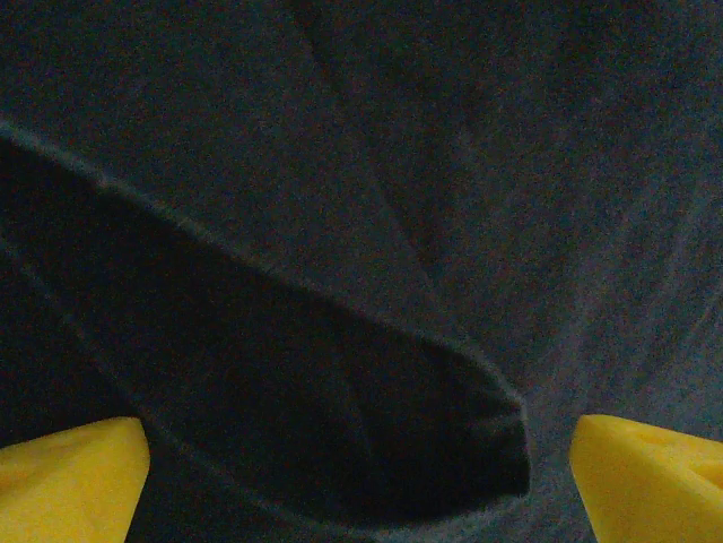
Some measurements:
The t-shirt at pixel (452, 170) vs the surface at (103, 246), which is nearer the lens?

the surface at (103, 246)

The surface at (635, 517) vs the surface at (522, 153), which is nearer the lens?

the surface at (635, 517)

The surface at (567, 164) vs the surface at (181, 266), which is nearer the lens?

the surface at (181, 266)

Give me the depth of the surface at (201, 483). Use m.

approximately 0.105 m

What's the range from the camera to the surface at (166, 395) in m?

approximately 0.097 m

